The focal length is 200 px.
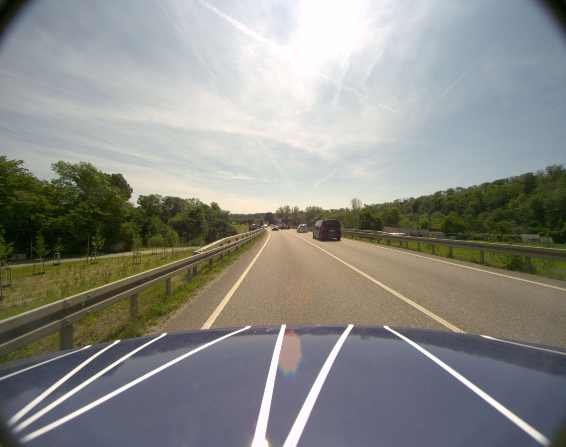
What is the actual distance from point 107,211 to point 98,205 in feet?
8.16

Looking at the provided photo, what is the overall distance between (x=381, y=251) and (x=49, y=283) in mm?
29272

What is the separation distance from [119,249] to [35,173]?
1976cm

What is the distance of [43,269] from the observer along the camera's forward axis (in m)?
28.1

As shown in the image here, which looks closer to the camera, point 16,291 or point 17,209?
point 16,291

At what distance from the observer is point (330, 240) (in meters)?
16.1

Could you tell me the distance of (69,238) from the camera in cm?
3897

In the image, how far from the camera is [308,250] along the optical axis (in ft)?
40.7

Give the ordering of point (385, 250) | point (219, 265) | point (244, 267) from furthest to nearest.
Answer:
1. point (385, 250)
2. point (219, 265)
3. point (244, 267)

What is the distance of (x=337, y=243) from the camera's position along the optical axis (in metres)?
16.4

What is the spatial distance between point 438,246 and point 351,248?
15.2 feet

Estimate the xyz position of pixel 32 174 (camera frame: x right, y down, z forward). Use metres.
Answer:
(-44.17, -9.02, 34.94)

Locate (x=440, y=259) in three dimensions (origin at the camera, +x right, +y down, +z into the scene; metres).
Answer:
(7.05, 1.53, 8.95)

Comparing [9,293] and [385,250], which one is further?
[9,293]

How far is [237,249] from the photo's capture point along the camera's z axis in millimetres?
12125

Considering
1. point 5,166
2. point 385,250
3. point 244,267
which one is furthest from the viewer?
point 5,166

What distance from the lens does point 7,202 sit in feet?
104

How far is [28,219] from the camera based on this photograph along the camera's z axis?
33.7m

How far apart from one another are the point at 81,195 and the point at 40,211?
7097 mm

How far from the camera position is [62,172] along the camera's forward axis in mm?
44659

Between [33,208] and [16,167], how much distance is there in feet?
22.3

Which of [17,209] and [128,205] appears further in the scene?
[128,205]

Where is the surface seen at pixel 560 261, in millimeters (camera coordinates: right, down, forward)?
(7239, 941, 5213)
